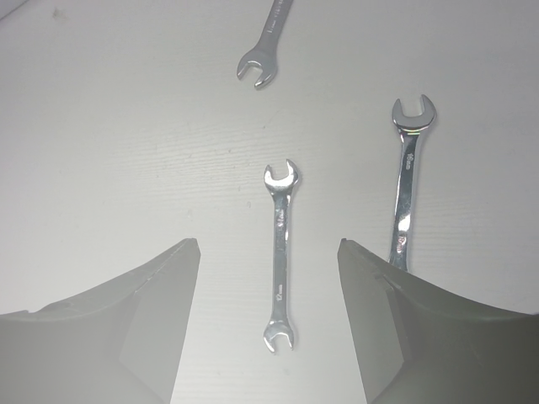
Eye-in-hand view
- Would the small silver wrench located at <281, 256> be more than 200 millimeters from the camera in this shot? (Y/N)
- Y.
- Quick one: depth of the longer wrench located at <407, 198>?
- Approx. 246 millimeters.
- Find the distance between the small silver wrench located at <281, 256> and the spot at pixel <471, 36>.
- Approx. 228 millimeters.
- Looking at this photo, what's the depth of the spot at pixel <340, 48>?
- Approx. 278 millimeters.
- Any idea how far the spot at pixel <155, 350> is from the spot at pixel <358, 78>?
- Approx. 250 millimeters.
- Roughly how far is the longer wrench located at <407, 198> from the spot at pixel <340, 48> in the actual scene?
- Approx. 137 millimeters.
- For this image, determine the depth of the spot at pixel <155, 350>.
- Approx. 96 millimeters.
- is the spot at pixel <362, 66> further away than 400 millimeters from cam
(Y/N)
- N.
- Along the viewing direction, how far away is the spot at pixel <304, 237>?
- Approx. 258 millimeters.
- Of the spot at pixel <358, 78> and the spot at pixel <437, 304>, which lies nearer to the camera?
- The spot at pixel <437, 304>.
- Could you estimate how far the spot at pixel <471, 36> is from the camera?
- Approx. 257 millimeters.
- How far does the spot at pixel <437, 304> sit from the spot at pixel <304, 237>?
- Approx. 186 millimeters.
